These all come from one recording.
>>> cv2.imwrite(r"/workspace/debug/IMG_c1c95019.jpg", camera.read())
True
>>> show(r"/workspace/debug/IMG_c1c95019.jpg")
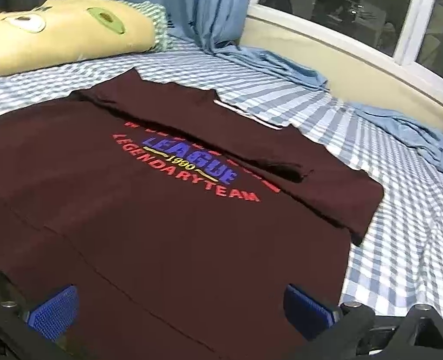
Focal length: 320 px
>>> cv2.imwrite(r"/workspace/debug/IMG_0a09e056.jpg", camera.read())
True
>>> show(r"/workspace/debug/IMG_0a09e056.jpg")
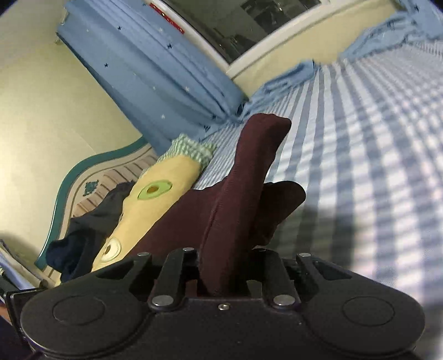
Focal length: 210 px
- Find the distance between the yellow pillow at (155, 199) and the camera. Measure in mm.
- 790 mm
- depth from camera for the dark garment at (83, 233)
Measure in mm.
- 762 mm
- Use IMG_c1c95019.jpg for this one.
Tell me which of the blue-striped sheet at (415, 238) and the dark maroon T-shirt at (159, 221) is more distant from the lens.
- The blue-striped sheet
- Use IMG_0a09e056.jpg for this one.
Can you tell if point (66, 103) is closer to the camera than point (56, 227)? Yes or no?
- No
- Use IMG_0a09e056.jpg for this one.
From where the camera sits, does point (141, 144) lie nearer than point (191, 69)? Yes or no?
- No
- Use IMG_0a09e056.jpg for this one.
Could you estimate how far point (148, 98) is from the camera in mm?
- 1428 mm
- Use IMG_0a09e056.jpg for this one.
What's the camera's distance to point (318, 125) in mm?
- 513 mm
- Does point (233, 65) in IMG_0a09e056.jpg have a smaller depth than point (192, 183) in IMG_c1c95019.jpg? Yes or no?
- No
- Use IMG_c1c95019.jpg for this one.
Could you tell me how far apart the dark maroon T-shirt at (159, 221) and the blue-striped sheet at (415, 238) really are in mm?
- 469 mm
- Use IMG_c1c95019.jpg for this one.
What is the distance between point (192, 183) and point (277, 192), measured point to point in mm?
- 133 mm
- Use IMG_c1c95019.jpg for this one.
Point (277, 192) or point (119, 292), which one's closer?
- Point (119, 292)
